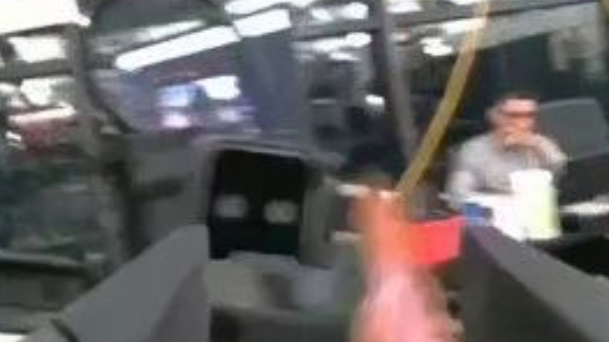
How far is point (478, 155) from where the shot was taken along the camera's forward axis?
3.226 metres

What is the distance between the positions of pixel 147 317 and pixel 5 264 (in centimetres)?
17.5

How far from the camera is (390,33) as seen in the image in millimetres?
3900

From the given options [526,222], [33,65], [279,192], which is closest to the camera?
[279,192]

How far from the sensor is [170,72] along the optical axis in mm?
1256

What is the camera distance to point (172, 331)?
0.081 m

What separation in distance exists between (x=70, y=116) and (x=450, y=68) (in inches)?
77.52

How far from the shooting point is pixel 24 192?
3.543 metres

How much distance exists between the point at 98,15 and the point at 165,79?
8.236 ft

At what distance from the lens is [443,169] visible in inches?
146.04

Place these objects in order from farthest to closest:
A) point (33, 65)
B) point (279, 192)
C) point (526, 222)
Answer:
point (33, 65), point (526, 222), point (279, 192)

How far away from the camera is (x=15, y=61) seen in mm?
3482

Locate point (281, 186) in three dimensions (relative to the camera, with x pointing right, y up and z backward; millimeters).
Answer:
(-9, -5, -281)

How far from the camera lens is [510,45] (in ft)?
13.687

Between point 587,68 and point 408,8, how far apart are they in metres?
1.178

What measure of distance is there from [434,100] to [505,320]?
13.032 ft

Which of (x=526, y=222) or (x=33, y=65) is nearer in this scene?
(x=526, y=222)

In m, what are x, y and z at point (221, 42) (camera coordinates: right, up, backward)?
(-0.127, 0.195, -1.126)

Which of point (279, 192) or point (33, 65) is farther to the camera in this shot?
point (33, 65)

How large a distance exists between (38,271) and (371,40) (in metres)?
3.750

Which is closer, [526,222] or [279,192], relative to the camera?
[279,192]

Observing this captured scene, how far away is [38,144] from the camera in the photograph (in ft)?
11.648

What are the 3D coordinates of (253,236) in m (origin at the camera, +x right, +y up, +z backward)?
(-0.019, -0.024, -0.279)
